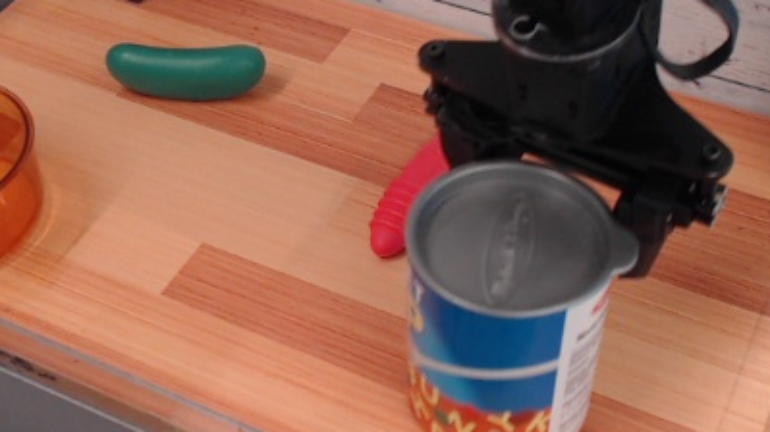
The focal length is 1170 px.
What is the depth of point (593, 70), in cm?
31.9
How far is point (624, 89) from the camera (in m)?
0.352
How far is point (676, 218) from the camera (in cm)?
35.8
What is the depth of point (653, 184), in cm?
35.1
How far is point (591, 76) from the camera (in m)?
0.321
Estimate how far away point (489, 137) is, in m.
0.390
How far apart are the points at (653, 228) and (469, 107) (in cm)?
6.9
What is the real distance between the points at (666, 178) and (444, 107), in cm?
7.5
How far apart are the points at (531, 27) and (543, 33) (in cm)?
0.4
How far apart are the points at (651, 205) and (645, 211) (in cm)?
0.3
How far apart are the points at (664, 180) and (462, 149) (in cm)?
6.8
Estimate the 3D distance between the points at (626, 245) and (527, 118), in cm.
5.7
